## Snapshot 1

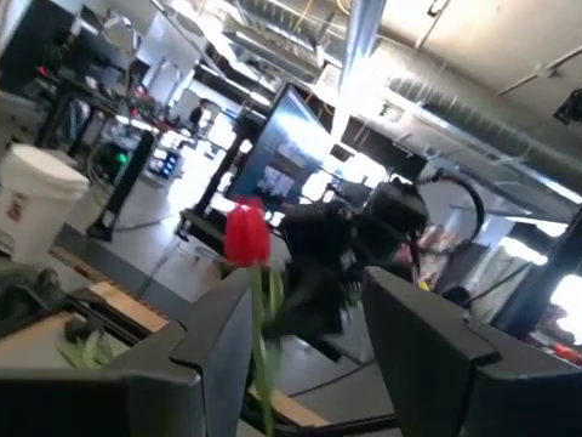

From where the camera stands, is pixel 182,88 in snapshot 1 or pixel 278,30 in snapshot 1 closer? Looks like pixel 278,30 in snapshot 1.
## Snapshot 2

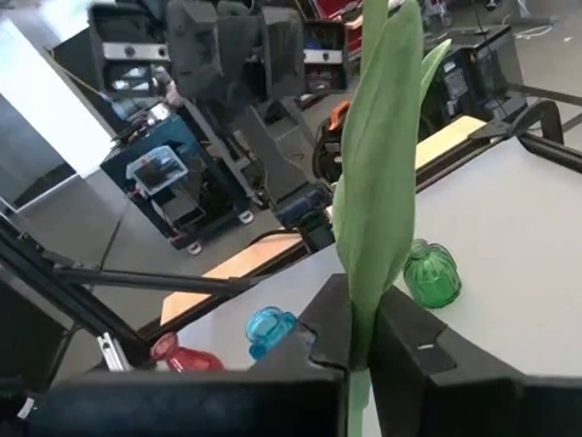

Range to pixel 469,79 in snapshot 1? 13.5 ft from the camera.
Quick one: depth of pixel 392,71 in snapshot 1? That's 13.7 ft.
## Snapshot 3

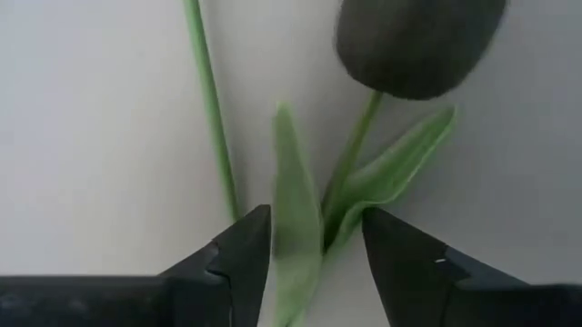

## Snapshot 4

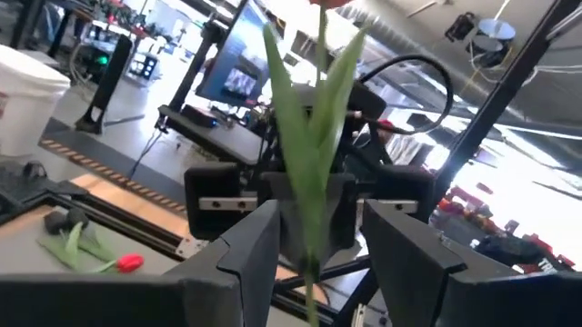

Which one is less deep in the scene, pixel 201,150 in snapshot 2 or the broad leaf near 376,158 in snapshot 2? I'd say the broad leaf near 376,158 in snapshot 2.
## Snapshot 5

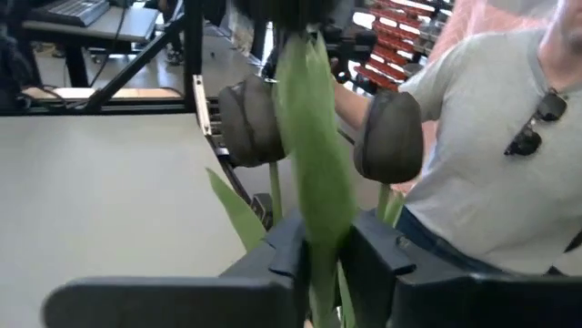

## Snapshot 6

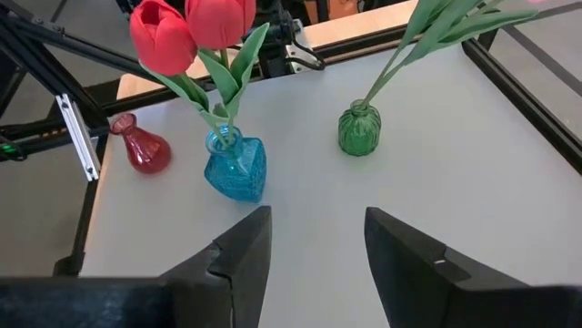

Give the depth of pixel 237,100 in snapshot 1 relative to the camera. Around 18.0 ft.
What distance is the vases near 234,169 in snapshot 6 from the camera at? Looks like 1.2 ft.
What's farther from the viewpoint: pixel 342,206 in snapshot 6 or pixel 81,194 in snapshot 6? That would be pixel 81,194 in snapshot 6.
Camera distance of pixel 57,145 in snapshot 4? Pixel 57,145 in snapshot 4 sits about 7.6 ft away.
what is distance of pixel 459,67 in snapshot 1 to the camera Estimated at 13.4 ft.
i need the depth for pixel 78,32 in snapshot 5 Roughly 3.2 ft from the viewpoint.
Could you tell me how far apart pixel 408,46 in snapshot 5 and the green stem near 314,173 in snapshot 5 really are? Roughly 13.7 ft.
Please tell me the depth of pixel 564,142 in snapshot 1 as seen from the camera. It's about 12.9 ft away.
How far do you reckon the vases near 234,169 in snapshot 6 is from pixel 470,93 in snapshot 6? Looks like 1.4 ft.
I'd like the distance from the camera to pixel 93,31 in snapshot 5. Close to 3.2 ft.
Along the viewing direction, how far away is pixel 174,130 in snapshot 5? Roughly 2.2 ft.
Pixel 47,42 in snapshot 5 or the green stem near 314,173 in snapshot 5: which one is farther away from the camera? Probably pixel 47,42 in snapshot 5.
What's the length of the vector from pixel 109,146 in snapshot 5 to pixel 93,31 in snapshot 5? The distance is about 2.2 ft.
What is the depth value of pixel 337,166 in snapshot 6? Depth: 1.5 ft.
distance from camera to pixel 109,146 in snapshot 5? It's about 1.9 ft away.
